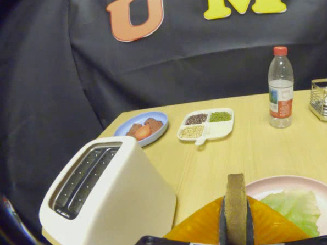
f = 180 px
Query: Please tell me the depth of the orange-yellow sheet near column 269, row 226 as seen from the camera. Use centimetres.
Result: 7.6 cm
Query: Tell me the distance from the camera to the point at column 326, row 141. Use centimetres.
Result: 27.5 cm
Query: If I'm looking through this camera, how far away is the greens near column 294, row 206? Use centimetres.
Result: 17.9 cm
